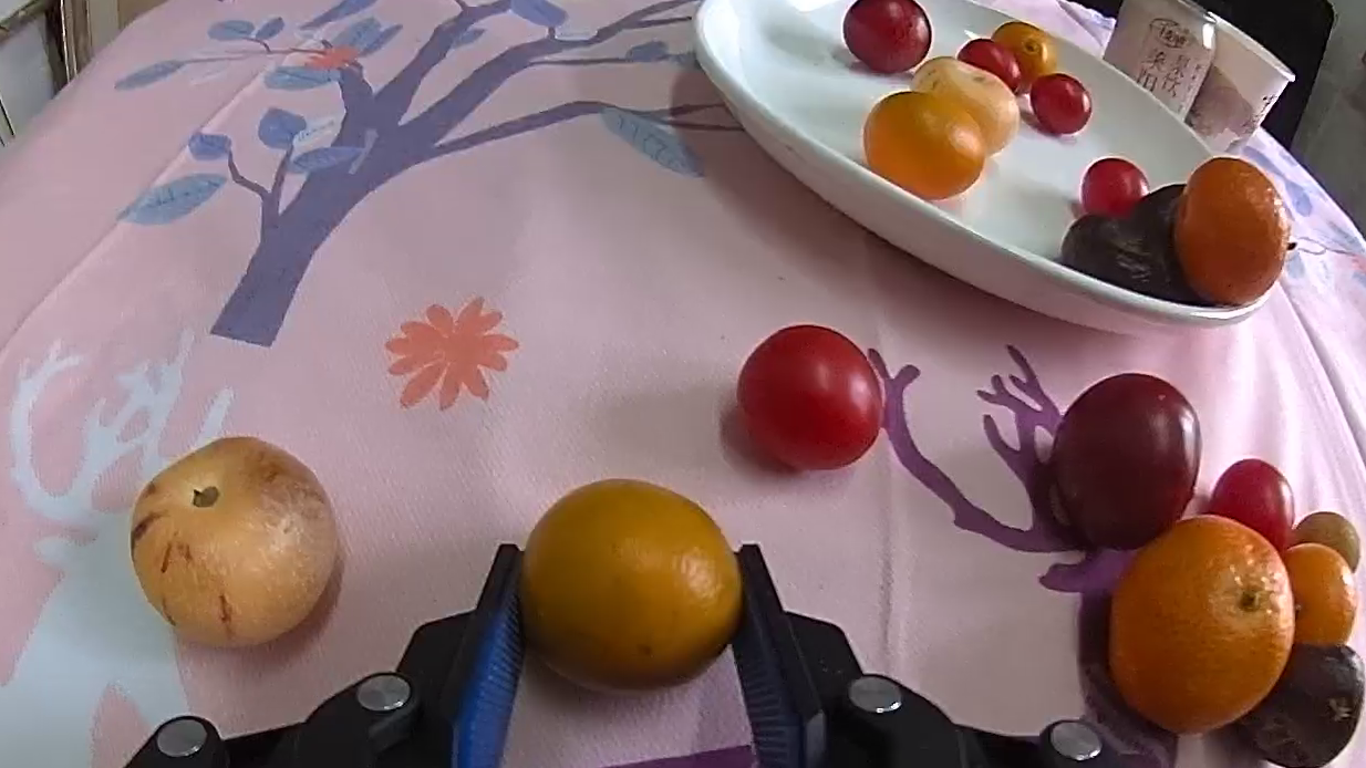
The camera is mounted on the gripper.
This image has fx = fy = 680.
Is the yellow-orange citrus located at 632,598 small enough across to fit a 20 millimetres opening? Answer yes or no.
no
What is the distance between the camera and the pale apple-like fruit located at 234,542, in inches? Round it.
4 inches from the camera.
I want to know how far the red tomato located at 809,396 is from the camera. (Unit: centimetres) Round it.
The red tomato located at 809,396 sits about 13 centimetres away.
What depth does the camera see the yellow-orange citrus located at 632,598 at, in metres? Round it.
About 0.10 metres.
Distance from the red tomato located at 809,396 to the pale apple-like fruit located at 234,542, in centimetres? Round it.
That's roughly 11 centimetres.
